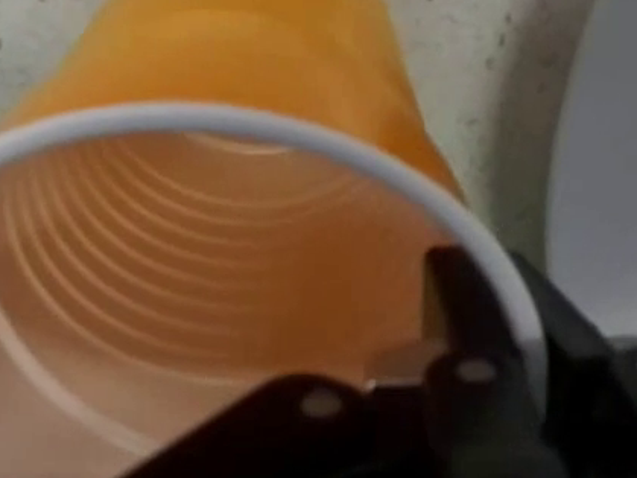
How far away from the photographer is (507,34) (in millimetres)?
244

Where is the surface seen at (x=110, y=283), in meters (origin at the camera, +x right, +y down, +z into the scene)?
(-0.039, 0.008, 0.206)

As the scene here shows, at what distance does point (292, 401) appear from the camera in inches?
4.78

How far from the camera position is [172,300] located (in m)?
0.210

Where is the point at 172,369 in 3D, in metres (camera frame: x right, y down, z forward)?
(-0.027, 0.024, 0.203)

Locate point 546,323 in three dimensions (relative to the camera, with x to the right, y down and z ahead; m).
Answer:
(0.029, 0.011, 0.143)

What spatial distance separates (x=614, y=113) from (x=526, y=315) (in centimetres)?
11.7

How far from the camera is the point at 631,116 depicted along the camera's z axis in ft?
0.808

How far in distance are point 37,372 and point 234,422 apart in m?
0.081

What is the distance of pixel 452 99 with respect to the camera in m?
0.251

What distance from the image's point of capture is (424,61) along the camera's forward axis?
0.247 metres

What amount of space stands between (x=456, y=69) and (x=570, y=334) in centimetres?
12.0

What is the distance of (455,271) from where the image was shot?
15.2 centimetres

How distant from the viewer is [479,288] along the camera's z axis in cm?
14.7

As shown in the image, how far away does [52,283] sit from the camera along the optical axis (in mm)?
196

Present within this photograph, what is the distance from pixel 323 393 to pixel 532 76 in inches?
5.69
